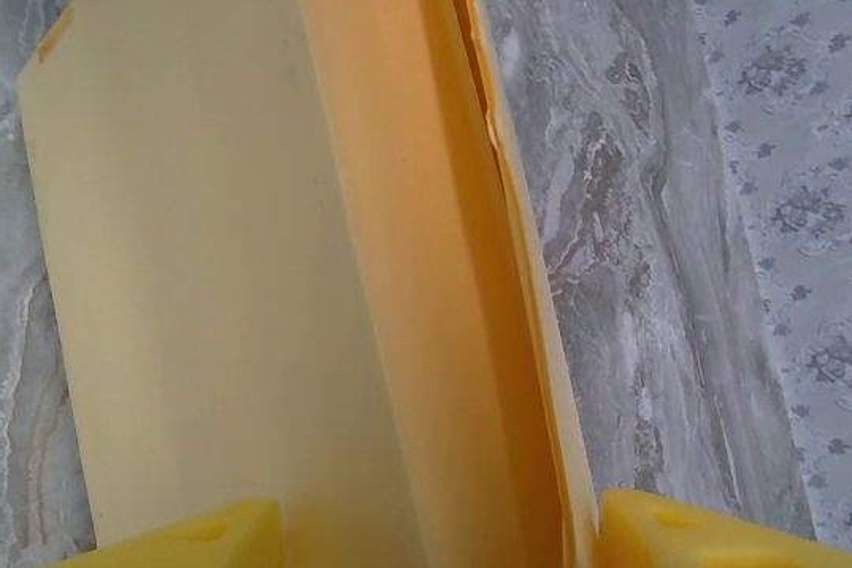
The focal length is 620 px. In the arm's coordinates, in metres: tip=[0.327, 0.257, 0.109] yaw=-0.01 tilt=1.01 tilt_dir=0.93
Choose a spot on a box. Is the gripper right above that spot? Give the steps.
Box: pixel (241, 307)
Where the gripper would land: (439, 524)
Error right in the image ≈ -0.027 m
Error up in the image ≈ 0.032 m
Image right, in the arm's axes = (cos(yaw), sin(yaw)) = (cos(-0.01), sin(-0.01)) = (1.000, -0.010)
Image up, in the arm's axes = (-sin(yaw), cos(yaw)) = (0.010, 1.000)
Move = error right × image right + error up × image up = -0.027 × (1.000, -0.010) + 0.032 × (0.010, 1.000) = (-0.027, 0.032) m
Goal = tip + move = (0.327, 0.257) + (-0.027, 0.032) = (0.300, 0.289) m
Length of the move = √((-0.027)² + 0.032²) = 0.042 m
Lined up (within 0.02 m)? 0.042 ≥ 0.02, so no
